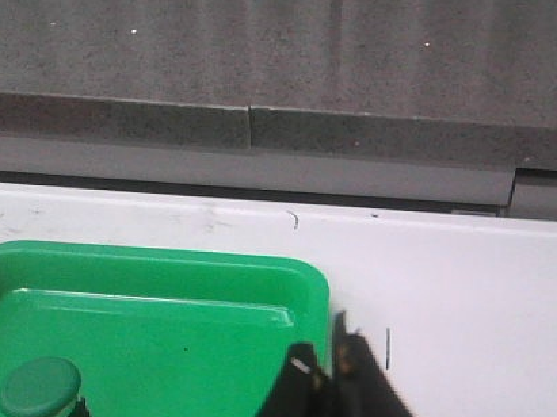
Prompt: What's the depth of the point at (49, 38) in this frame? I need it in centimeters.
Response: Maybe 67.2 cm.

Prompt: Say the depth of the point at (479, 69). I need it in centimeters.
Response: Close to 61.2 cm.

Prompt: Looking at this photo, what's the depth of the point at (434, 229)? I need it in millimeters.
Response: Around 563 mm.

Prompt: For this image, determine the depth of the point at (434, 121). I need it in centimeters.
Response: I'd say 52.9 cm.

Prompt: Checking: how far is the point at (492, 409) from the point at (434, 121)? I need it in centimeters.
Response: It's about 23.0 cm.

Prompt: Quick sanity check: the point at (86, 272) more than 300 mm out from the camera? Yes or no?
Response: yes

